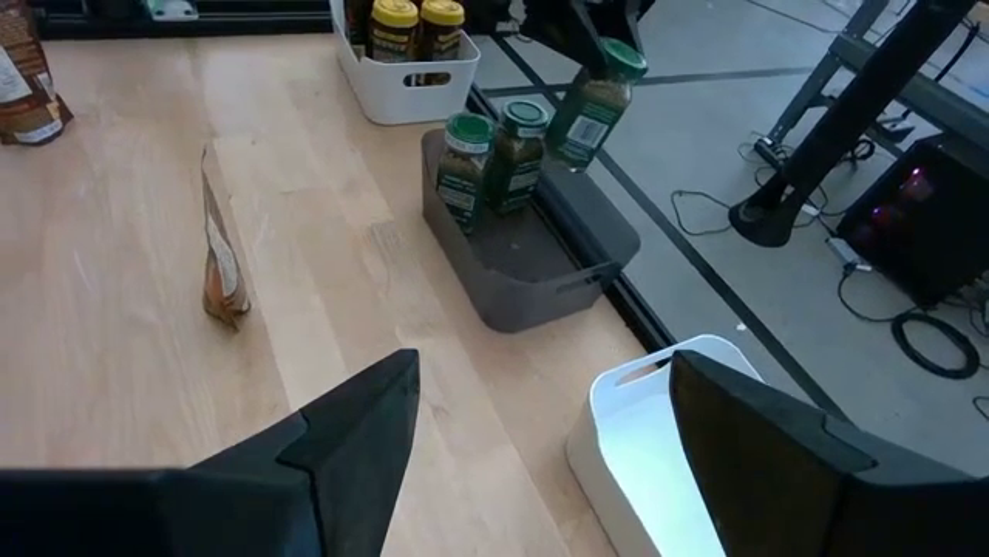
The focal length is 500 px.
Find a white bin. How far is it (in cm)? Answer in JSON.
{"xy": [396, 102], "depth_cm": 56.6}
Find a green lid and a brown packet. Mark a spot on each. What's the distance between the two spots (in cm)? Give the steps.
Green lid: pixel (626, 61), depth ≈ 39.5 cm
Brown packet: pixel (36, 115), depth ≈ 44.6 cm
Offset in the image plane ≈ 51.8 cm
Depth offset = 44.6 - 39.5 = 5.1 cm
Total distance = √(offset in the image plane² + depth offset²) = √(51.8² + 5.1²) = 52.1 cm
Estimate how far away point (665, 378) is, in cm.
40.0
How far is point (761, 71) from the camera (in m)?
3.17
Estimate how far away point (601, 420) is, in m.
0.40
